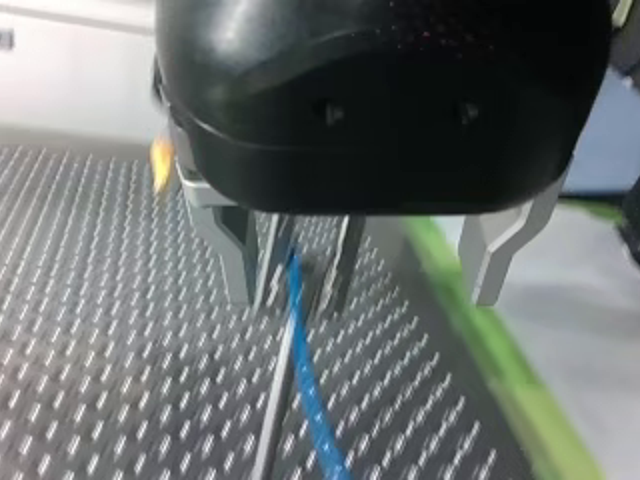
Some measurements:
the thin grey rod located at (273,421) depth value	234 millimetres
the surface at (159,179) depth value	368 millimetres
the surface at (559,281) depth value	542 millimetres
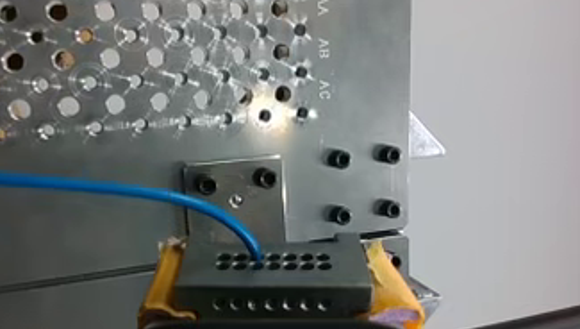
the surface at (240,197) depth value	263 millimetres
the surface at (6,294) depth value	237 millimetres
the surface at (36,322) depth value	243 millimetres
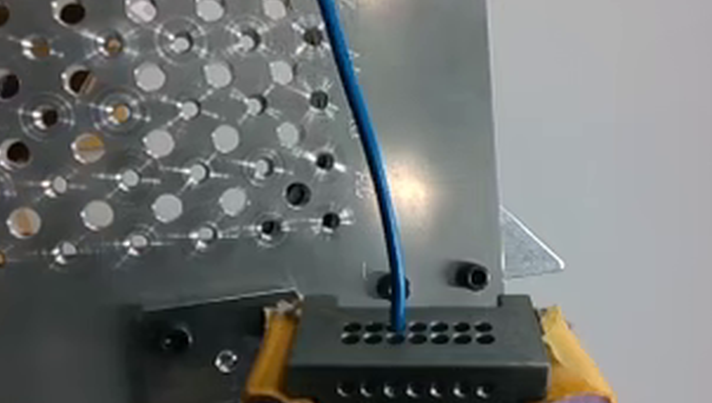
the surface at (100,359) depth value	222 millimetres
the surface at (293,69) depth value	232 millimetres
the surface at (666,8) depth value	289 millimetres
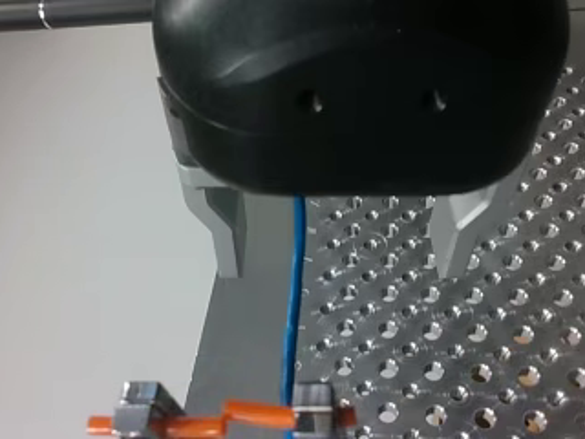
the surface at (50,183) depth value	397 millimetres
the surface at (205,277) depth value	315 millimetres
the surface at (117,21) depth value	557 millimetres
